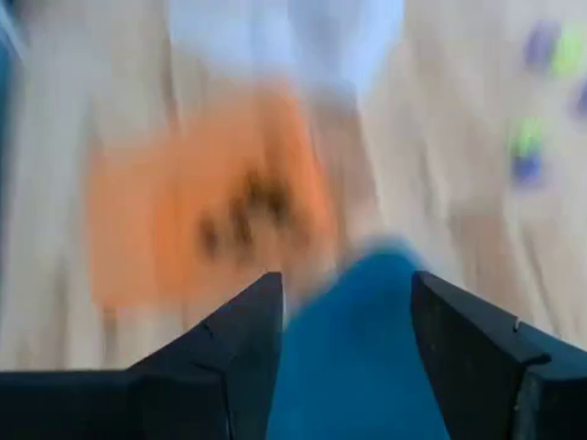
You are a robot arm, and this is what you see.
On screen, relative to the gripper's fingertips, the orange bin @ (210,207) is higher.
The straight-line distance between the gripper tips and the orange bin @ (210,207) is 27 centimetres.
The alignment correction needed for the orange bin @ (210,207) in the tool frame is 10 centimetres left and 6 centimetres down.
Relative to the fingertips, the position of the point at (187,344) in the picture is lower.
